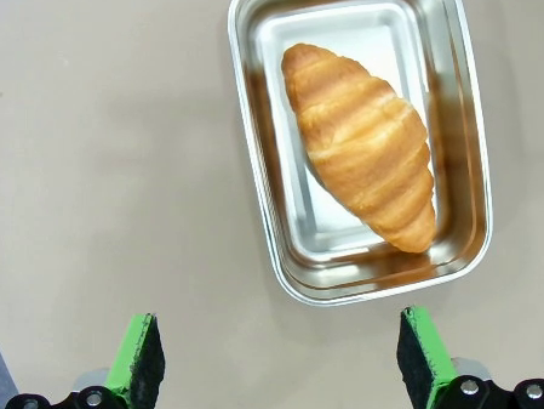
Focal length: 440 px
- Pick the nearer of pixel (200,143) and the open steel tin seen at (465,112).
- the open steel tin seen at (465,112)
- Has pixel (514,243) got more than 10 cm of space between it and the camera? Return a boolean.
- true
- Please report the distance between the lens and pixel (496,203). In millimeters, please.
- 286 mm
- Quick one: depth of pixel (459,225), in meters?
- 0.269 m
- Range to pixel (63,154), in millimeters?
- 287 mm
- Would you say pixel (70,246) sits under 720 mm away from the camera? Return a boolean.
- true
